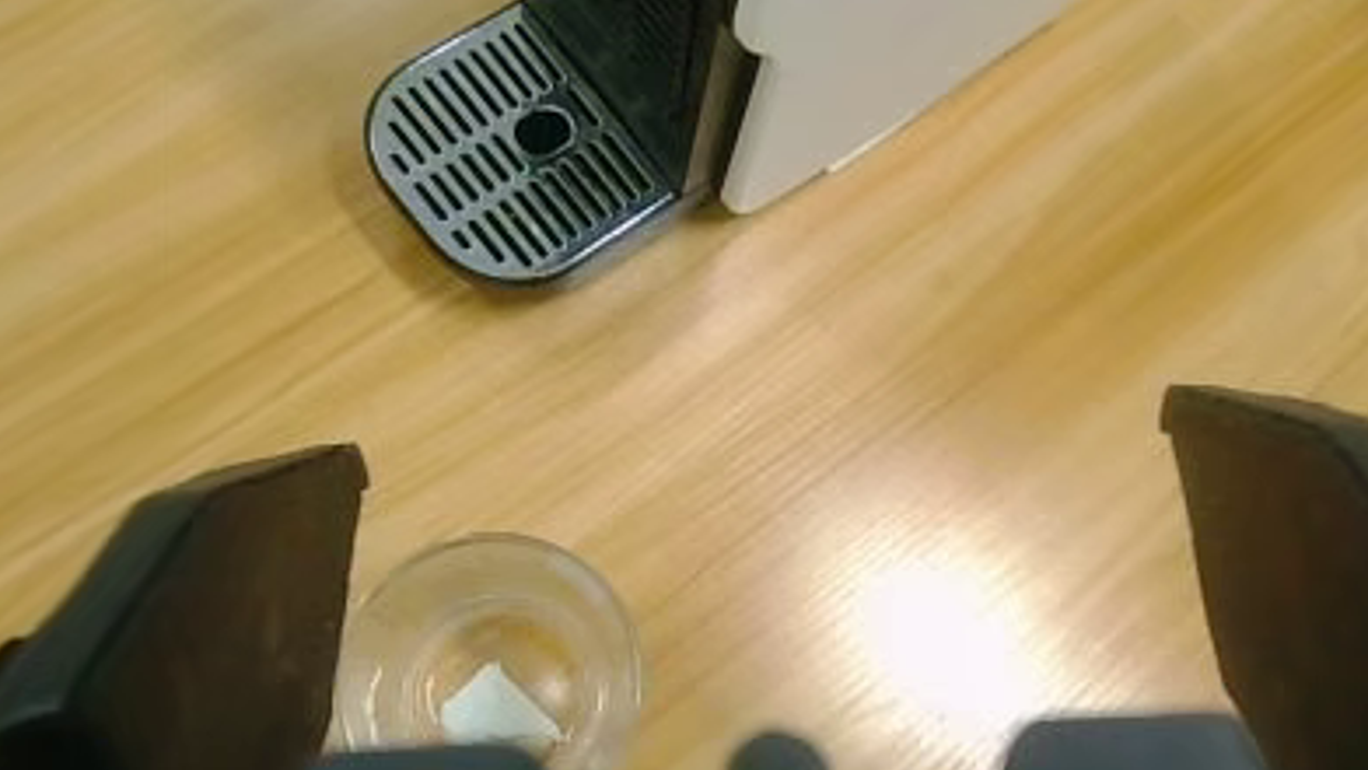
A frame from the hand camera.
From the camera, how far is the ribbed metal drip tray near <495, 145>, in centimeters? 33.1
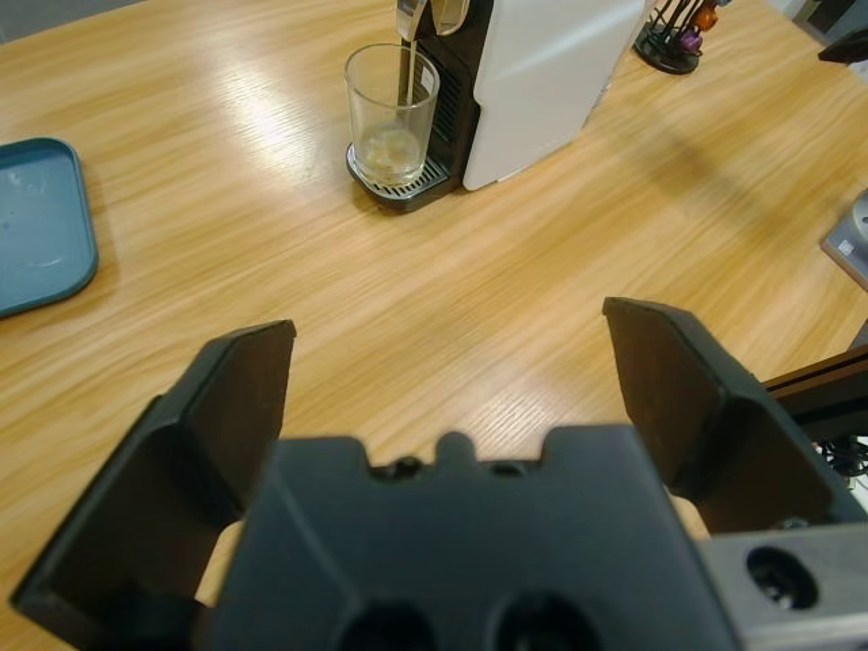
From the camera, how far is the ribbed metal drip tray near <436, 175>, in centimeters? 38.5
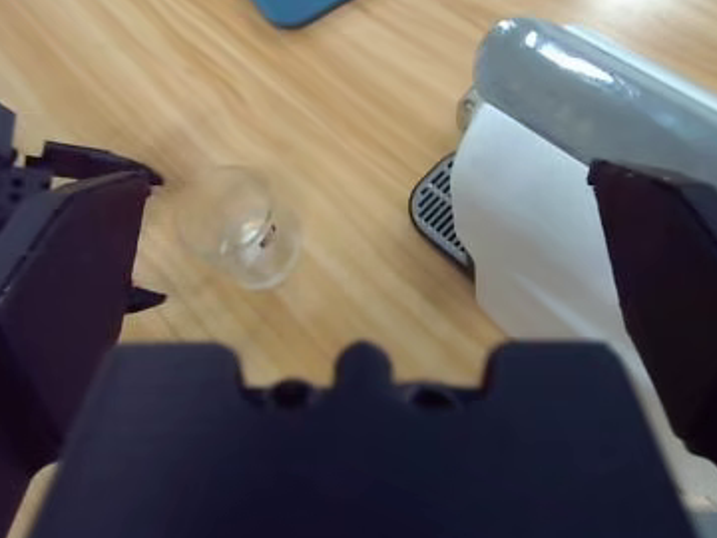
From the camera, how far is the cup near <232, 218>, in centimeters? 50.4
